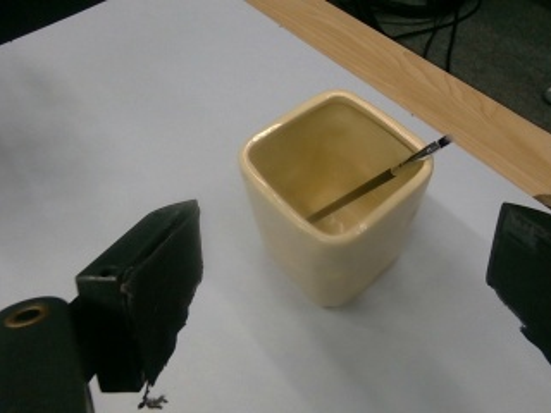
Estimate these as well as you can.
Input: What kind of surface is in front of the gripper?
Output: A white tabletop with a wooden edge
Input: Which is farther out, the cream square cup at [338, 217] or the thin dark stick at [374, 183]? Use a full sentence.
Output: Of the cream square cup at [338, 217] and the thin dark stick at [374, 183], the more remote from the camera is the cream square cup.
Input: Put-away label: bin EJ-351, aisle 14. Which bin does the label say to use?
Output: The label says to use bin EJ-351.
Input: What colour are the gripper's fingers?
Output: Black or very dark
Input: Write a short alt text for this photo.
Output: A thin brush leans inside a pale yellow square cup between two dark gripper fingers.
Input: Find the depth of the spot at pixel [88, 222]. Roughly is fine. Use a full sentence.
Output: The camera sees the spot at pixel [88, 222] at a depth of 32 cm.
